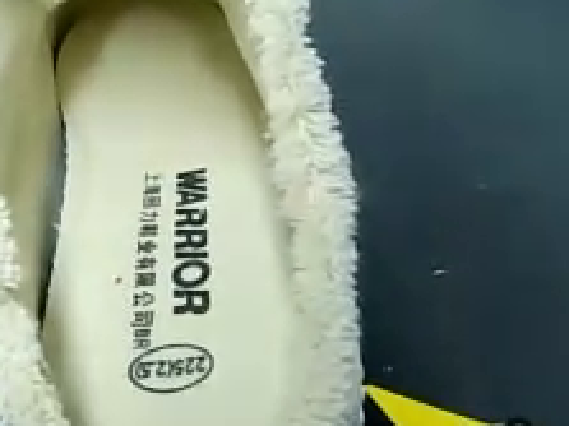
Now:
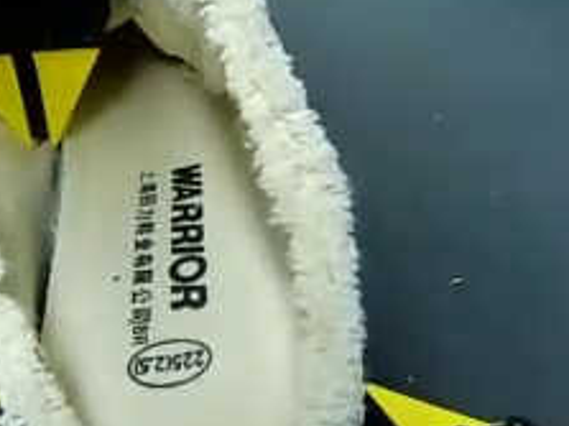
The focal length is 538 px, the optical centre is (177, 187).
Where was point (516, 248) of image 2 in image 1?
[515, 246]
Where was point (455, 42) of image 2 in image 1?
[454, 40]
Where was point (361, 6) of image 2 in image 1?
[360, 5]
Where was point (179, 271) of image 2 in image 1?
moved
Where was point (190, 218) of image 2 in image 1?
moved
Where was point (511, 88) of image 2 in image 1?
[511, 85]
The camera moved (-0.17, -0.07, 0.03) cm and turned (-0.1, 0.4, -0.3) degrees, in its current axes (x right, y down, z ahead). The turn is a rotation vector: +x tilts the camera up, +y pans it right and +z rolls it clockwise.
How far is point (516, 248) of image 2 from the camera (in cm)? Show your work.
Match in image 1: (515, 246)
Lens distortion: too large to triangulate
Depth by eye ≈ 14.4 cm
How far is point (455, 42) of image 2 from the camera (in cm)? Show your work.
Match in image 1: (454, 40)
Lens distortion: too large to triangulate
Depth by eye ≈ 24.3 cm
